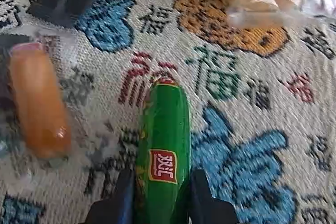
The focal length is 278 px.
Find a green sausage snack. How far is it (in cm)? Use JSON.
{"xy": [163, 154], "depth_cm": 11.2}
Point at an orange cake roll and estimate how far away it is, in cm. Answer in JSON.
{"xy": [38, 100], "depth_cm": 11.9}
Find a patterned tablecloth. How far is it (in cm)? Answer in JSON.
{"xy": [315, 113], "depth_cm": 16.2}
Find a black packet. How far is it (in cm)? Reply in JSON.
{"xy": [67, 1], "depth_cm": 16.5}
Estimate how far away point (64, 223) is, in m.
0.111
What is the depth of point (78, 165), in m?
0.126
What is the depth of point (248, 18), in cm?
16.0
